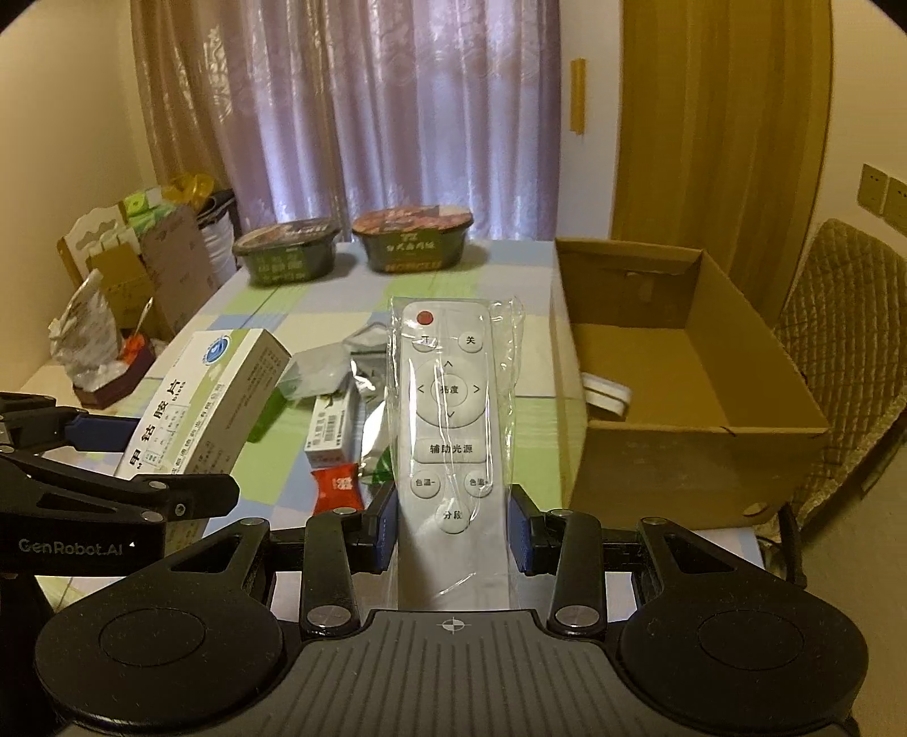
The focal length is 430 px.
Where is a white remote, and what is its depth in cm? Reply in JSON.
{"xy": [452, 564], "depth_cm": 12.3}
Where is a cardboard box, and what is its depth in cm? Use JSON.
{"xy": [196, 423], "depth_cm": 15.9}
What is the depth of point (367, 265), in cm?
75.2
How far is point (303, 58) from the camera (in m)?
1.133
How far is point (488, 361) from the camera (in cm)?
15.3
